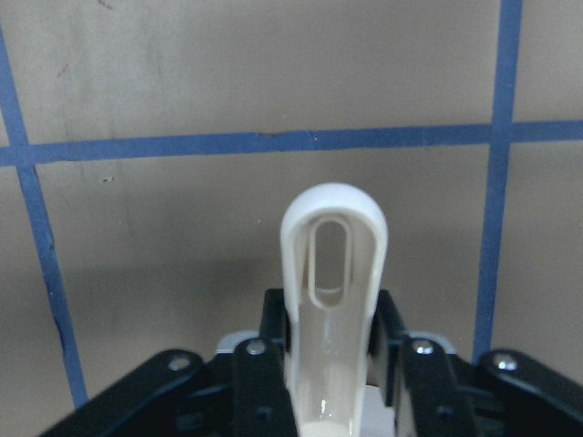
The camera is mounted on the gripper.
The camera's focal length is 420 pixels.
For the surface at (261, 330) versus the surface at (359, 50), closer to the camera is the surface at (261, 330).
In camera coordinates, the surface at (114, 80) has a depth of 20.0 centimeters.
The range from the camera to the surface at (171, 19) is 19.3 centimeters.
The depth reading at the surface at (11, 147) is 21.0 centimeters.
